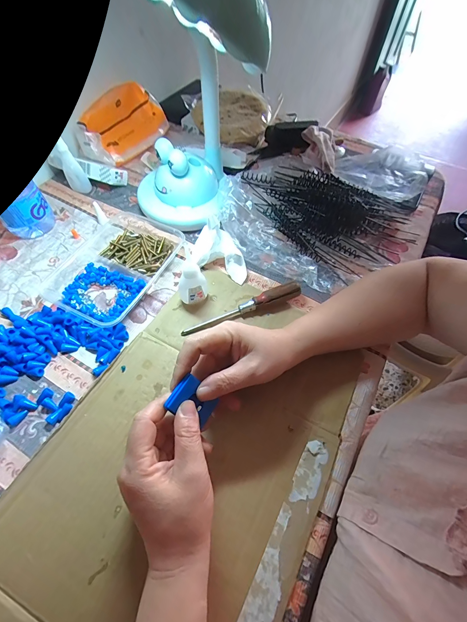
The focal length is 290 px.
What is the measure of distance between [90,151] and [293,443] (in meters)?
0.56

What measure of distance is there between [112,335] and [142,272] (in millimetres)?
95

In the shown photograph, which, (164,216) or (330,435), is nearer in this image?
(330,435)

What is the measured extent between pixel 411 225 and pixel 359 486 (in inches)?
15.74

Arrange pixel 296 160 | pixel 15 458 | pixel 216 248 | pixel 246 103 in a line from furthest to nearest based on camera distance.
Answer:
pixel 246 103 > pixel 296 160 > pixel 216 248 > pixel 15 458

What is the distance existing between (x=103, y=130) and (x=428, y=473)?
0.66 meters

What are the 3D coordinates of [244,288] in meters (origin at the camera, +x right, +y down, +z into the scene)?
(0.015, -0.029, 0.383)

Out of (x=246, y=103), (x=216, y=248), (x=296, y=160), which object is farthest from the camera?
(x=246, y=103)

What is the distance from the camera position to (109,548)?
23.3 cm

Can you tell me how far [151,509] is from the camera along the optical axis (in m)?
0.19

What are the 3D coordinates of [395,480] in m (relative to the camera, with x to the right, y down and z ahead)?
(0.134, 0.141, 0.230)

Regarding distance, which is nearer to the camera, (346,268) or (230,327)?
(230,327)

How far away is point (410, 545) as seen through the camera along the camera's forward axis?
0.20 meters

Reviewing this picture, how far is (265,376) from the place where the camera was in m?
0.26

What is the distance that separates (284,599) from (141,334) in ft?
0.92

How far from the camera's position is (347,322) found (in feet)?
0.97

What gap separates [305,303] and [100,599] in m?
0.35

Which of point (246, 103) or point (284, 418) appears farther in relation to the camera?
point (246, 103)

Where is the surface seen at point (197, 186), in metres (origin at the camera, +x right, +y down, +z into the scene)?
(-0.051, -0.181, 0.424)

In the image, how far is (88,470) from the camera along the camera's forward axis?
264mm

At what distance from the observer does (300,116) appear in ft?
7.41

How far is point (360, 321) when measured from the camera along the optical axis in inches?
11.69

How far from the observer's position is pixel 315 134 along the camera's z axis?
52.1cm
